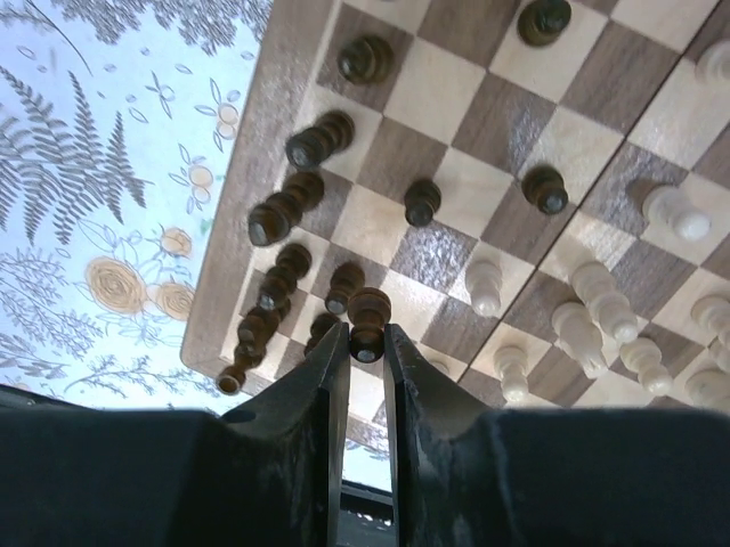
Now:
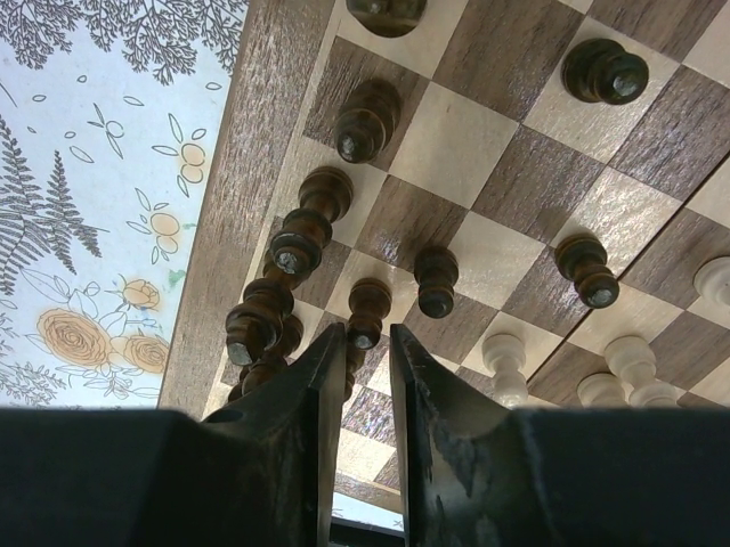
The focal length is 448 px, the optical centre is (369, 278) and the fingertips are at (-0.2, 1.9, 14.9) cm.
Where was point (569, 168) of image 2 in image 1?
[528, 108]
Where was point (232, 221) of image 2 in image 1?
[256, 160]
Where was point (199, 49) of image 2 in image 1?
[238, 26]
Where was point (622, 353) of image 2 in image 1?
[585, 277]
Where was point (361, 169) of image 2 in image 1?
[361, 112]
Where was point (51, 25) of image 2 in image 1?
[127, 9]
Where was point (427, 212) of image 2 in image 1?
[414, 149]
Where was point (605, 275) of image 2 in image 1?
[557, 187]
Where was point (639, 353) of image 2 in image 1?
[599, 275]
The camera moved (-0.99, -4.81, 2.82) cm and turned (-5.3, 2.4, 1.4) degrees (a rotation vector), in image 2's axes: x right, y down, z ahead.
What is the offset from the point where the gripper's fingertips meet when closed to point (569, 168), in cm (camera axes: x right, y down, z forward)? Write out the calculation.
Match in image 1: (528, 108)
Lens distortion: small
Without the rotation = (528, 108) rotated by (5.3, -2.4, -1.4) degrees = (508, 58)
Shift in y = 58 - 168 = -110 px
Pixels from centre = 58 - 278 = -220 px
Depth = (focal length * move down - pixels from centre * move ahead) / shift = (448 * (-4.81) - (-220) * 2.82) / (-110) = (-2154.88 - (-620.4)) / (-110) = -1534.48 / (-110) = 13.9 cm
Right of the camera = (x - centre x) * depth / focal length = (569 - 369) * 13.9 / 448 = 6.2 cm
Down from the camera = (y - centre y) * depth / focal length = (168 - 278) * 13.9 / 448 = -3.4 cm
From the fingertips = (right, down, depth) - fingertips = (6.2, -3.4, 13.9) - (-0.2, 1.9, 14.9) = (6.4, -5.3, -1.0) cm
If I closed now, would that point be between the fingertips? no
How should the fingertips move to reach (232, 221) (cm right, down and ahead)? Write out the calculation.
Match in image 1: (256, 160)
Lens distortion: small
Without the rotation = (256, 160) rotated by (5.3, -2.4, -1.4) degrees = (229, 116)
Shift in y = 116 - 221 = -105 px
Pixels from centre = 116 - 278 = -162 px
Depth = (focal length * move down - pixels from centre * move ahead) / shift = (448 * (-4.81) - (-162) * 2.82) / (-105) = (-2154.88 - (-456.84)) / (-105) = -1698.04 / (-105) = 16.2 cm
Right of the camera = (x - centre x) * depth / focal length = (232 - 369) * 16.2 / 448 = -5.0 cm
Down from the camera = (y - centre y) * depth / focal length = (221 - 278) * 16.2 / 448 = -2.1 cm
From the fingertips = (right, down, depth) - fingertips = (-5.0, -2.1, 16.2) - (-0.2, 1.9, 14.9) = (-4.8, -4.0, 1.3) cm
If I closed now, would that point be between the fingertips? no
